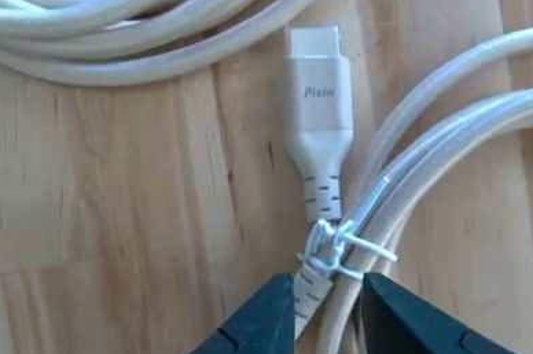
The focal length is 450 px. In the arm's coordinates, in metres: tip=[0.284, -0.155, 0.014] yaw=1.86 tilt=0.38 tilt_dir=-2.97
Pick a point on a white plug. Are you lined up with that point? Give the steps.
White plug: at (316, 96)
Going straight down, the gripper lands at: (328, 283)
Offset right in the picture ≈ -0.002 m
Offset up in the picture ≈ 0.052 m
Picture right, in the arm's axes = (cos(yaw), sin(yaw)) = (cos(1.86), sin(1.86)) = (-0.285, 0.958)
Picture up, in the arm's axes = (-sin(yaw), cos(yaw)) = (-0.958, -0.285)
Move = offset right * picture right + offset up * picture up = -0.002 * (-0.285, 0.958) + 0.052 * (-0.958, -0.285) = (-0.049, -0.017) m
Target = tip + move = (0.284, -0.155) + (-0.049, -0.017) = (0.235, -0.172) m
Distance to move = sqrt((-0.049)^2 + (-0.017)^2) = 0.052 m
Lined up (within 0.02 m)? 0.052 >= 0.02, so no
